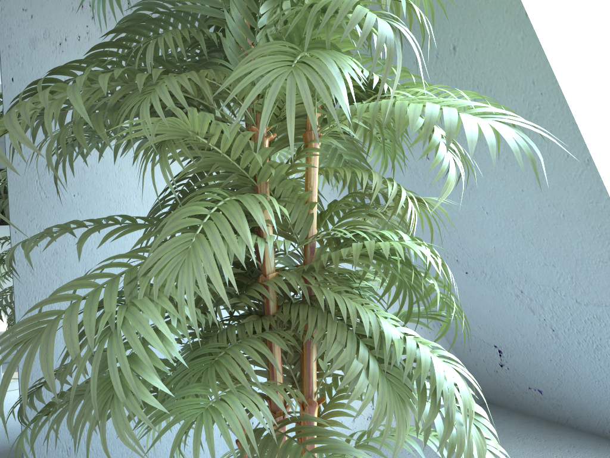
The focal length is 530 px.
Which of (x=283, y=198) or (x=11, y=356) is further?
(x=11, y=356)

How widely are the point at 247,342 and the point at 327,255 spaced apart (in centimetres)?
19

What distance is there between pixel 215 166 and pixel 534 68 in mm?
996

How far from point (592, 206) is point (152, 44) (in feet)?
4.47

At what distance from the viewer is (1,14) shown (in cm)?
169

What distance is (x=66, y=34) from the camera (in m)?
1.79

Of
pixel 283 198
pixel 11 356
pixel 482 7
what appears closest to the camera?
pixel 283 198

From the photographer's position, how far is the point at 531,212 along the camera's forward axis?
177cm

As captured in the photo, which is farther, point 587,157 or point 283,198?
point 587,157

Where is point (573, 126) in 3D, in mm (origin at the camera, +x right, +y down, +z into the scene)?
(743, -283, 1462)

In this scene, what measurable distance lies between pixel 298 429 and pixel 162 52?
65 cm

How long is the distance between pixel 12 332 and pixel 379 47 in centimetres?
58

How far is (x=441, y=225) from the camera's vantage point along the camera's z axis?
214 centimetres

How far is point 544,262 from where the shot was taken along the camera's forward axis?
1886mm

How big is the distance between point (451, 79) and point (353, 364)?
1.14 m

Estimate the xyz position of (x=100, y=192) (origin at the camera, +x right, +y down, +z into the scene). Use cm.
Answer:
(-71, -13, 184)

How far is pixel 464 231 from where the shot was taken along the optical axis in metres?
2.07

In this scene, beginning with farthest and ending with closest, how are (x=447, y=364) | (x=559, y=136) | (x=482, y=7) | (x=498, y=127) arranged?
1. (x=559, y=136)
2. (x=482, y=7)
3. (x=447, y=364)
4. (x=498, y=127)

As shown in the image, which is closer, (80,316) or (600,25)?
(600,25)

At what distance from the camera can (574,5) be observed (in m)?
1.46

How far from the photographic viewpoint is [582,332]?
6.56 feet

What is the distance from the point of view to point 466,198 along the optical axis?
6.36ft

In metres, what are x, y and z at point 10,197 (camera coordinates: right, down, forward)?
(-0.94, -0.10, 1.69)
